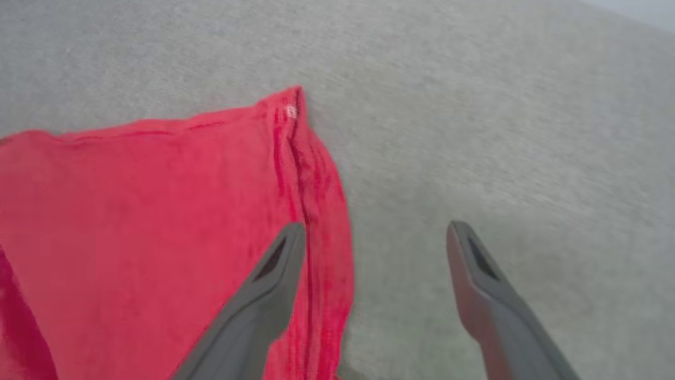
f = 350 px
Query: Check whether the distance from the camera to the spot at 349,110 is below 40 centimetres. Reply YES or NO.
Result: YES.
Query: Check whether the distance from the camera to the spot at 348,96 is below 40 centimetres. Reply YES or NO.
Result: YES.
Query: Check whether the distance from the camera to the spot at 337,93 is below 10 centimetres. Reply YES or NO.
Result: NO.
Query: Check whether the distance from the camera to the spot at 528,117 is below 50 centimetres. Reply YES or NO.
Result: YES.
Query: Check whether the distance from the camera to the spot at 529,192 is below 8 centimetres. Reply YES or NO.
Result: NO.
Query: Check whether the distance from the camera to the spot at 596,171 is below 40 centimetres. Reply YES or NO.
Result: YES.
